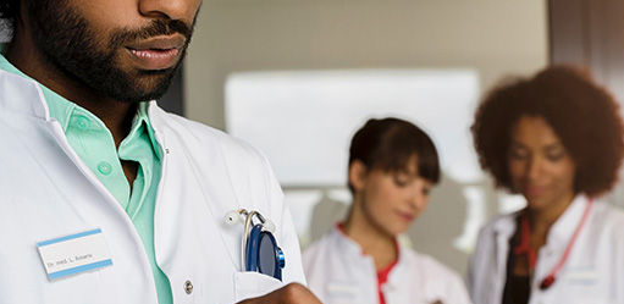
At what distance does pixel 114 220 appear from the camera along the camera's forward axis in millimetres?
1077

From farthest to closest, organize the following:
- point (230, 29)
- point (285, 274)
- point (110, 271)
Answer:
point (230, 29)
point (285, 274)
point (110, 271)

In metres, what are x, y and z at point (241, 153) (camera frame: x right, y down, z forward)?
(-0.08, 0.00, 1.33)

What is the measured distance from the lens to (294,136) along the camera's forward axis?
3312 millimetres

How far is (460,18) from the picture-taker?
3310mm

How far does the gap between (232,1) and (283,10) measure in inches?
5.8

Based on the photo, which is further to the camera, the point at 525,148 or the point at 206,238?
the point at 525,148

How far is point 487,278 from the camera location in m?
3.32

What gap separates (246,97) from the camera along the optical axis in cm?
330

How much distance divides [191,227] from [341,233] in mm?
2116

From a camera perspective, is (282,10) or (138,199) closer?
(138,199)

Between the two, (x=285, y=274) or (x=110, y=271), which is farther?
(x=285, y=274)

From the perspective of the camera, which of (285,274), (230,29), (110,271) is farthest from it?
(230,29)

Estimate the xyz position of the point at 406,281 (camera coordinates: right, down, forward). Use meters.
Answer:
(0.25, 0.35, 3.23)

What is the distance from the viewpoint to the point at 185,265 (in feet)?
3.69

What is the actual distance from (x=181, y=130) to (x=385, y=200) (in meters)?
2.00

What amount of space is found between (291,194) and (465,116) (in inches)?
21.2

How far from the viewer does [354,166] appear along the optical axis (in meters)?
3.28

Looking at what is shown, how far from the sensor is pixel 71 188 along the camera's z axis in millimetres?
1083

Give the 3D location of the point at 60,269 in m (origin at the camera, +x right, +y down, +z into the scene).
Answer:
(-0.22, 0.10, 1.03)

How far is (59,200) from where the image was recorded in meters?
1.07

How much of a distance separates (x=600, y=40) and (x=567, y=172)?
38 centimetres

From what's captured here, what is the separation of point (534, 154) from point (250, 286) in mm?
2311
